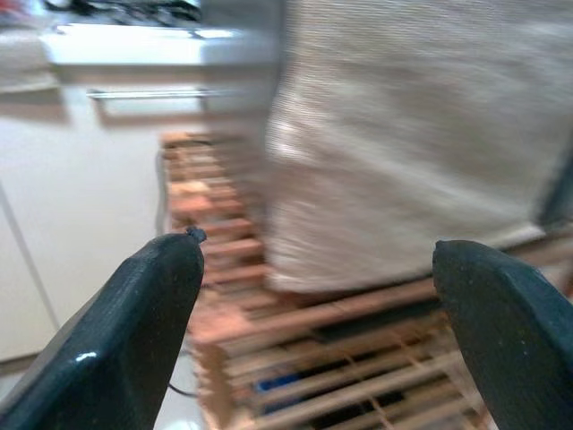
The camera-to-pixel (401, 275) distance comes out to 0.380 m.
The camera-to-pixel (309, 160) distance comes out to 0.266 m.
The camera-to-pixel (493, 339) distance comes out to 0.074 m.
